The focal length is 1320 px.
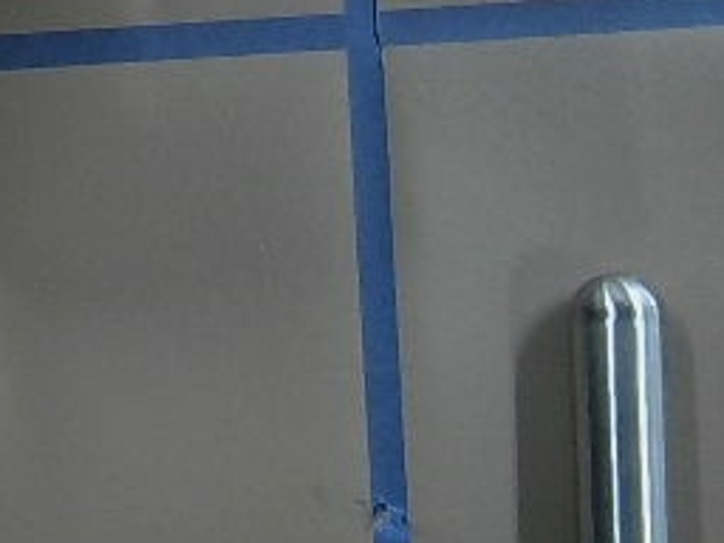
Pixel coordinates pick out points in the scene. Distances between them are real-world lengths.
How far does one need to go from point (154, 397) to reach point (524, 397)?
101mm

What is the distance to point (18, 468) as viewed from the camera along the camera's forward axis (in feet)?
1.16

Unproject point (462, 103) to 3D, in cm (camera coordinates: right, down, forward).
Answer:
(2.7, -4.6, 36.7)

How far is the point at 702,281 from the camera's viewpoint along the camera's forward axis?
0.38 metres

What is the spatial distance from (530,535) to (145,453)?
107mm

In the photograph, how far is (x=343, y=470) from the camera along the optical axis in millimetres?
364

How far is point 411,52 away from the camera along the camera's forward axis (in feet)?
1.20

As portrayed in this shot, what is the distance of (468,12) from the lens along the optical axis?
0.37 metres

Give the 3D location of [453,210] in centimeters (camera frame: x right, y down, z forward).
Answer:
(2.4, -1.7, 36.7)

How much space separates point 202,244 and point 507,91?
0.304 feet

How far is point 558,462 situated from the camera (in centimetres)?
37.1

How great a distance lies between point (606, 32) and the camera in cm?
37.2

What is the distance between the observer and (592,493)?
361 mm

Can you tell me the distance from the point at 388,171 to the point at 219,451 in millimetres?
90

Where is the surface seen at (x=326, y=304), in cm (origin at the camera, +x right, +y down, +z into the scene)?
(-1.0, 0.9, 36.3)

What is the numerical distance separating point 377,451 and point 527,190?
82 millimetres

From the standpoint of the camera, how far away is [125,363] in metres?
0.36

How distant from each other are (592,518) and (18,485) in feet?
0.50
